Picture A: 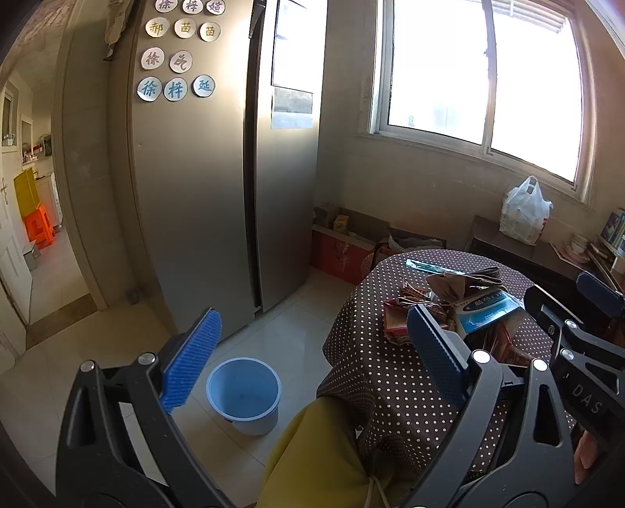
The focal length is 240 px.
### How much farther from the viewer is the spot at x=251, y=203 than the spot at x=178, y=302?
7.4 in

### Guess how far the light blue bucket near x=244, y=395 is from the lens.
30.7 in

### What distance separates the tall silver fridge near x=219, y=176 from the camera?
31.2 in

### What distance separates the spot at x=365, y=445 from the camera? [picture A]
11.0 in

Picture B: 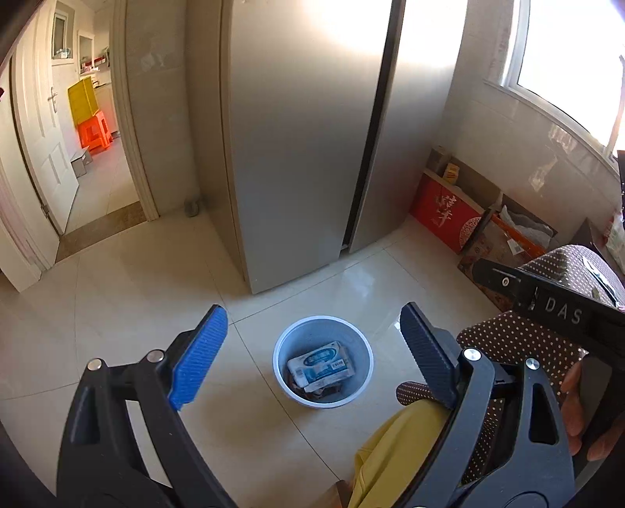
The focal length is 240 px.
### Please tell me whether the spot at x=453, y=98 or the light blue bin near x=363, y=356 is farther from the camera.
the spot at x=453, y=98

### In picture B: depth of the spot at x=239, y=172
21.2 in

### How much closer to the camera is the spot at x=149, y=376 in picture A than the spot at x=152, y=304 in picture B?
29.8 in

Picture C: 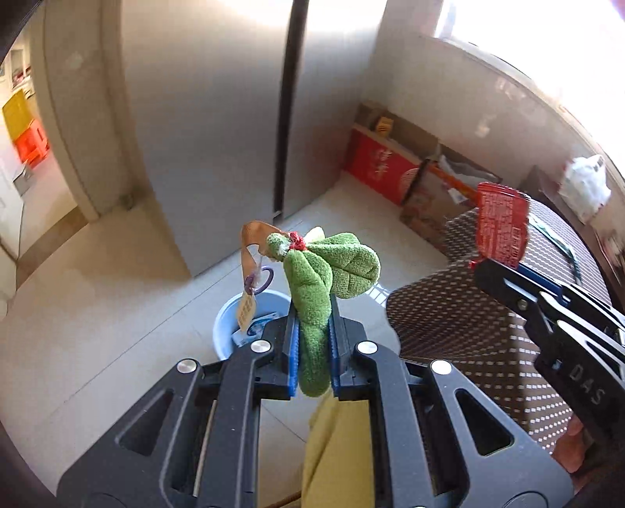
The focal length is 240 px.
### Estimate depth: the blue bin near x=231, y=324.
25.5 in

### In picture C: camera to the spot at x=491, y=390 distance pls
5.9 in

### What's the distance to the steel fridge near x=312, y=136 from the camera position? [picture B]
22.9 in

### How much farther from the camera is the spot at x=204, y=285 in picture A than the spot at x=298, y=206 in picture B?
6.5 in

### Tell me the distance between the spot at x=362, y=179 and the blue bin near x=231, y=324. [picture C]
44.0 in

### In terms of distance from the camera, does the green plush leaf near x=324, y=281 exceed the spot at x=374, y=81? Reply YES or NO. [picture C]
NO

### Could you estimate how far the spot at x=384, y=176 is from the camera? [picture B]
34.7 in

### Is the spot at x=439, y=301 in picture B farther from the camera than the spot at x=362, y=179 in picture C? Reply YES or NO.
NO

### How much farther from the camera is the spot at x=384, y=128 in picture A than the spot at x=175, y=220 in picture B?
11.0 in

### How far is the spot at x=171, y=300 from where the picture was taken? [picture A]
30.4 in

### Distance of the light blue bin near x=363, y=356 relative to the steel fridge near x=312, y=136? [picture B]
23.2 in

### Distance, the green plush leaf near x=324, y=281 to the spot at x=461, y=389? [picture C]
2.8 in

